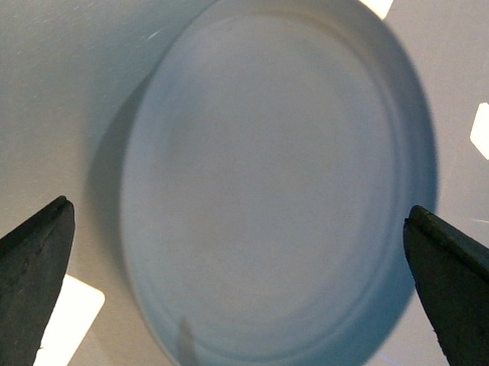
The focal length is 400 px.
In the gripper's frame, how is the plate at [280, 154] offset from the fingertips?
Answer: right 1.3 inches, down 1.8 inches, forward 3.7 inches
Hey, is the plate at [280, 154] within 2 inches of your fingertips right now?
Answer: nope
